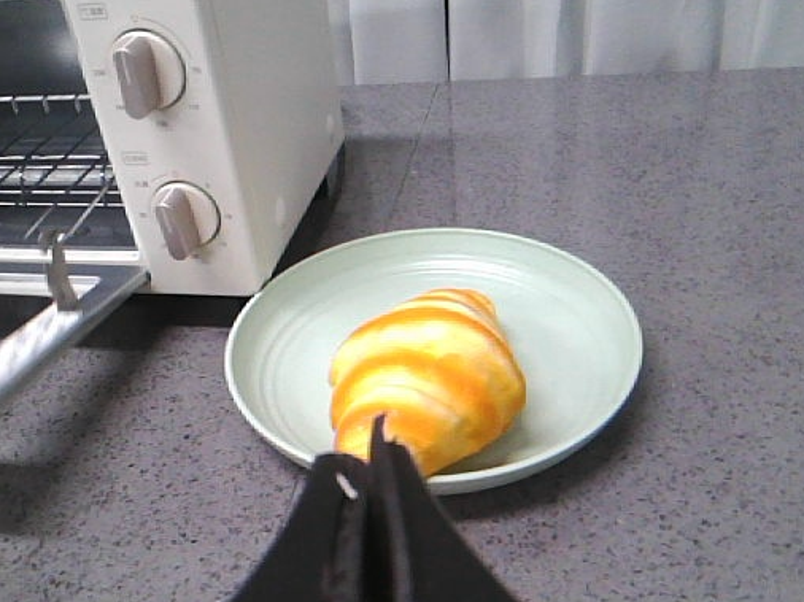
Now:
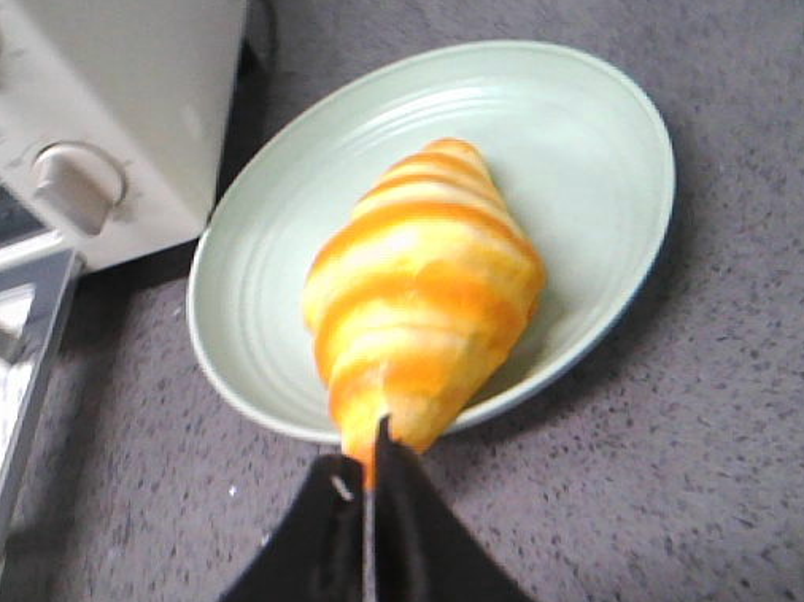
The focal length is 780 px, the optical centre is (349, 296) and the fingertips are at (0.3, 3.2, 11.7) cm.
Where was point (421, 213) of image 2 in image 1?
[453, 319]
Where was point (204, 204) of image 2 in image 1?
[265, 273]
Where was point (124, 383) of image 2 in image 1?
[140, 388]
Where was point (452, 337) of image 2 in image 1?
[449, 412]
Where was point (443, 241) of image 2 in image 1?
[464, 342]
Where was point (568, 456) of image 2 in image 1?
[500, 546]
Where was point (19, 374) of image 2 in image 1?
[65, 318]
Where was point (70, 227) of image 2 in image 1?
[158, 248]
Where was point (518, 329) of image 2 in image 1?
[494, 434]
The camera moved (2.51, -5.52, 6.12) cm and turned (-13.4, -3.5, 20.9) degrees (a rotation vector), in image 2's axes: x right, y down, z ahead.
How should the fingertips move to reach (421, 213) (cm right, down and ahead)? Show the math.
Match in image 1: (453, 319)
Lens distortion: small
Corrected for the turn = (453, 319) rotated by (13.4, 3.5, -20.9) degrees = (472, 88)
Disparity in y = 88 − 213 = -125 px
Pixels from centre = 88 − 296 = -208 px
Depth = (focal length × move down − pixels from centre × move ahead) ÷ disparity = (780 × (-5.52) − (-208) × 6.12) ÷ (-125) = (-4305.6 − (-1272.96)) ÷ (-125) = -3032.64 ÷ (-125) = 24.3 cm
Right of the camera = (x − centre x) × depth ÷ focal length = (421 − 349) × 24.3 ÷ 780 = 2.2 cm
Down from the camera = (y − centre y) × depth ÷ focal length = (213 − 296) × 24.3 ÷ 780 = -2.6 cm
Offset = (right, down, depth) − fingertips = (2.2, -2.6, 24.3) − (0.3, 3.2, 11.7) = (1.9, -5.8, 12.6) cm
Between the fingers? no
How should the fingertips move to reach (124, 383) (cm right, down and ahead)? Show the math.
Match in image 1: (140, 388)
Lens distortion: small
Corrected for the turn = (140, 388) rotated by (13.4, 3.5, -20.9) degrees = (204, 267)
Disparity in y = 267 − 383 = -116 px
Pixels from centre = 267 − 296 = -29 px
Depth = (focal length × move down − pixels from centre × move ahead) ÷ disparity = (780 × (-5.52) − (-29) × 6.12) ÷ (-116) = (-4305.6 − (-177.48)) ÷ (-116) = -4128.12 ÷ (-116) = 35.6 cm
Right of the camera = (x − centre x) × depth ÷ focal length = (124 − 349) × 35.6 ÷ 780 = -10.3 cm
Down from the camera = (y − centre y) × depth ÷ focal length = (383 − 296) × 35.6 ÷ 780 = 4.0 cm
Offset = (right, down, depth) − fingertips = (-10.3, 4.0, 35.6) − (0.3, 3.2, 11.7) = (-10.6, 0.8, 23.9) cm
Between the fingers? no
